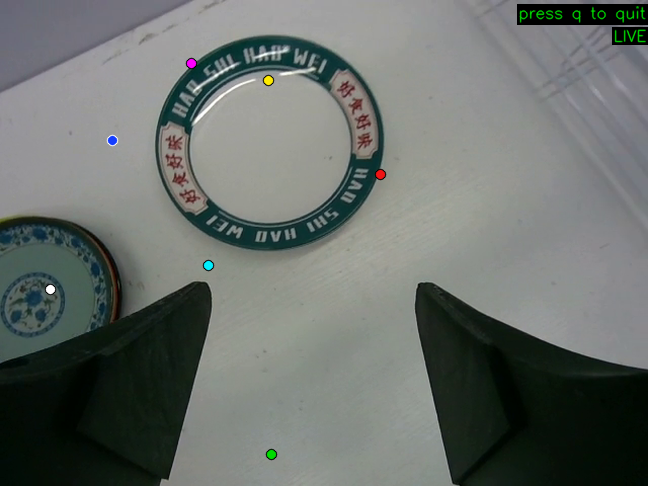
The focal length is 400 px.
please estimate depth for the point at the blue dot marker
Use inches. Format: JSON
{"value_in": 14.8}

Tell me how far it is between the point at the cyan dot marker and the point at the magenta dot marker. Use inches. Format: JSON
{"value_in": 8.0}

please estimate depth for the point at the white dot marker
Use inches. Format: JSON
{"value_in": 12.9}

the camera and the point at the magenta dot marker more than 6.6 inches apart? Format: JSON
{"value": true}

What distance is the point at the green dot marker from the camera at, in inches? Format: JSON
{"value_in": 13.1}

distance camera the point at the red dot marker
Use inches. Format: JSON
{"value_in": 14.7}

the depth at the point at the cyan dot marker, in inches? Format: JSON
{"value_in": 14.1}

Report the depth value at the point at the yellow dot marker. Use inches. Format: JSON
{"value_in": 14.8}

